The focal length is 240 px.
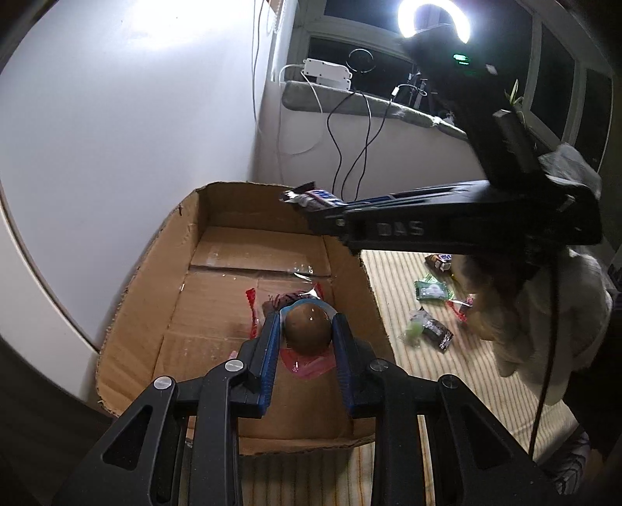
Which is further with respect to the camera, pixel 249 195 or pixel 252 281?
pixel 249 195

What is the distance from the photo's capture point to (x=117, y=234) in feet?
0.439

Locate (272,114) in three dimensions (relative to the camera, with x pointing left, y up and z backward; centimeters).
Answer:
(8.9, 37.6, -54.2)

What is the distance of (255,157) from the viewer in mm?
586

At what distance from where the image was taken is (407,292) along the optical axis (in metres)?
0.264

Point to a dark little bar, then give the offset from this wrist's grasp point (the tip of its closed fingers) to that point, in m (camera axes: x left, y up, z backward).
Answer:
(437, 332), offset (-0.136, -0.042, -0.083)

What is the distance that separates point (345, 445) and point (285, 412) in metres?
0.067

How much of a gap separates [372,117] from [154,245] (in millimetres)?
593

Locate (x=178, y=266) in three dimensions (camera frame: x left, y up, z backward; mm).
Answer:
(126, -8, -211)

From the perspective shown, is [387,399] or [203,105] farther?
[203,105]

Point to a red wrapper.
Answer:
[271,301]

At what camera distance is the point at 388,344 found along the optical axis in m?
0.134

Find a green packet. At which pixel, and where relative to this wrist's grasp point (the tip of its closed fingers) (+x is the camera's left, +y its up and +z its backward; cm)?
(430, 290), offset (-14.8, -0.4, -12.9)

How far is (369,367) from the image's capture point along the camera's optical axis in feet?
0.251

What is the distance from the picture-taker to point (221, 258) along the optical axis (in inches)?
9.80

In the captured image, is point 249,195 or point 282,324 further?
point 249,195

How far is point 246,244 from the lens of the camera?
0.902 feet

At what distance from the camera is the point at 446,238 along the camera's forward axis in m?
0.073

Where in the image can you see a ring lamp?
(434,19)

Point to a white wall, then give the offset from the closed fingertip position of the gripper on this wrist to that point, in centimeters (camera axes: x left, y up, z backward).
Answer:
[136, 116], offset (12.7, 14.0, 1.0)

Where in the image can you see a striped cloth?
[393, 295]

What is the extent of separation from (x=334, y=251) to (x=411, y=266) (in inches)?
4.67

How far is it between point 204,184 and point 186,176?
0.063 m
